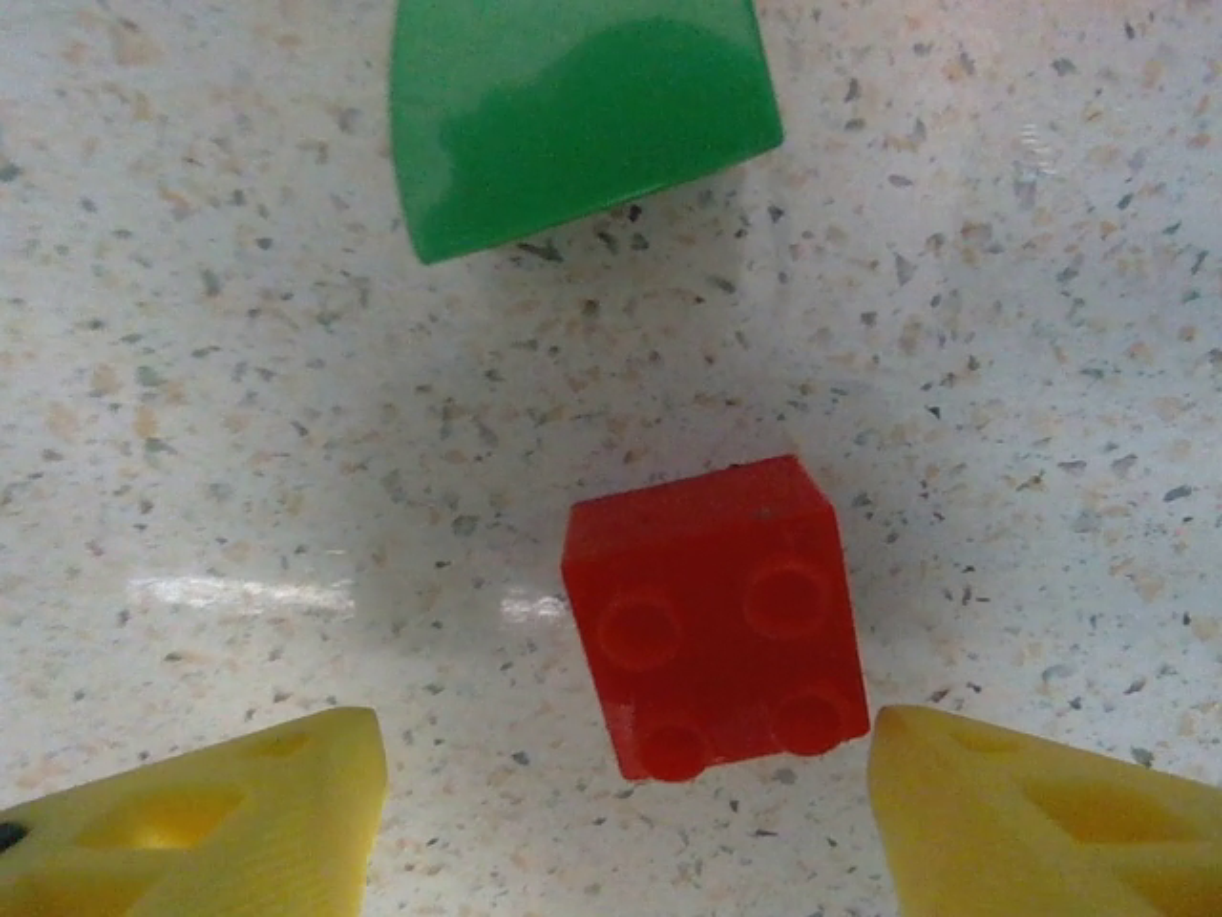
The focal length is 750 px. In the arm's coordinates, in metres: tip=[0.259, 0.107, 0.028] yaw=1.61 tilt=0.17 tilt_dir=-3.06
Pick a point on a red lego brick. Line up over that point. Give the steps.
Red lego brick: pixel (711, 612)
Where the gripper would land: (624, 743)
Error right in the image ≈ 0.010 m
Error up in the image ≈ 0.020 m
Image right, in the arm's axes = (cos(yaw), sin(yaw)) = (cos(1.61), sin(1.61)) = (-0.039, 0.999)
Image up, in the arm's axes = (-sin(yaw), cos(yaw)) = (-0.999, -0.039)
Move = error right × image right + error up × image up = 0.010 × (-0.039, 0.999) + 0.020 × (-0.999, -0.039) = (-0.020, 0.009) m
Target = tip + move = (0.259, 0.107) + (-0.020, 0.009) = (0.239, 0.116) m
Distance to move = √((-0.020)² + 0.009²) = 0.022 m
Lined up before moving (within 0.02 m)? 0.022 ≥ 0.02, so no
